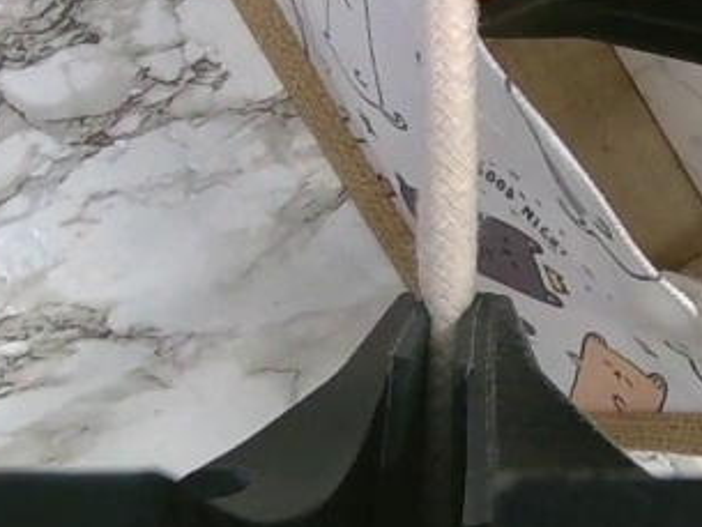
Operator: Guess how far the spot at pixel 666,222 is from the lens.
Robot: 36.0 centimeters.
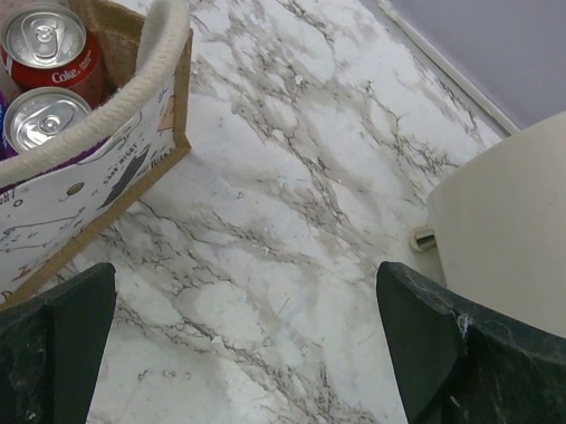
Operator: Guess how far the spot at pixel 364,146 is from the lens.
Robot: 47.0 centimeters.
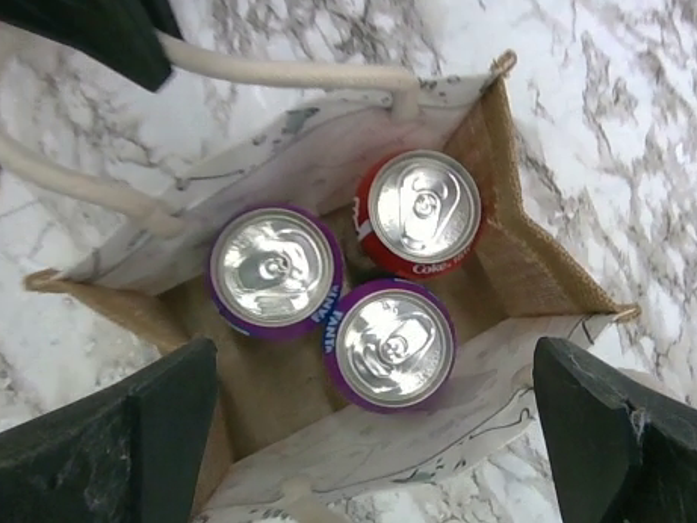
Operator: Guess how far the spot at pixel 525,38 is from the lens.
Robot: 41.7 centimeters.
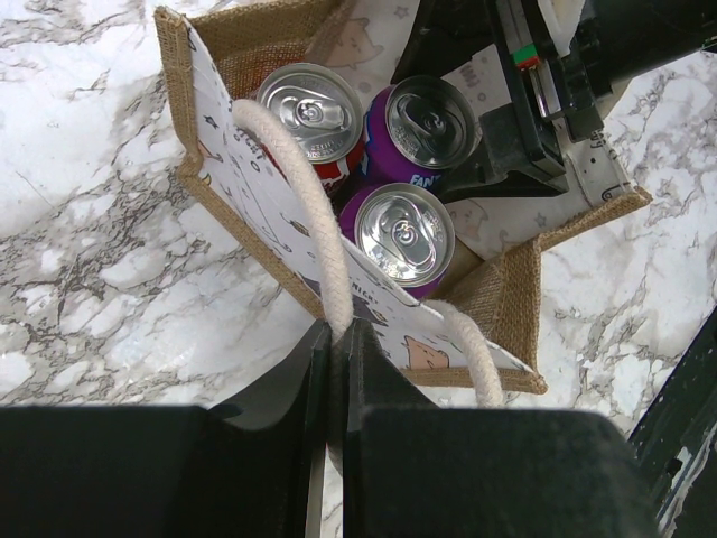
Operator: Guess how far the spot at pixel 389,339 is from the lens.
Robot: 22.7 centimeters.
